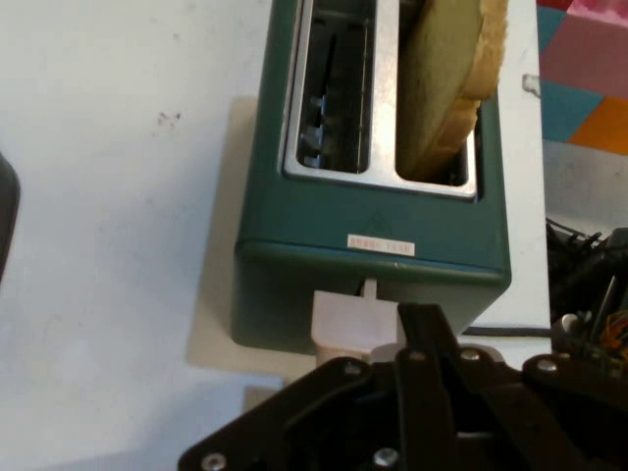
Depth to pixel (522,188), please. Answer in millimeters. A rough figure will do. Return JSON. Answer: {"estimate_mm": 476}
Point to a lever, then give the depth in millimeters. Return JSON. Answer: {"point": [343, 329], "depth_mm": 251}
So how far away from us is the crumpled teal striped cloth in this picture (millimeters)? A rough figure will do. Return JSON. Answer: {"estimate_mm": null}
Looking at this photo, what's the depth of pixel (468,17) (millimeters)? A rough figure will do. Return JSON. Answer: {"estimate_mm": 277}
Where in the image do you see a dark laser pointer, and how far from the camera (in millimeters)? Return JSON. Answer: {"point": null, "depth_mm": null}
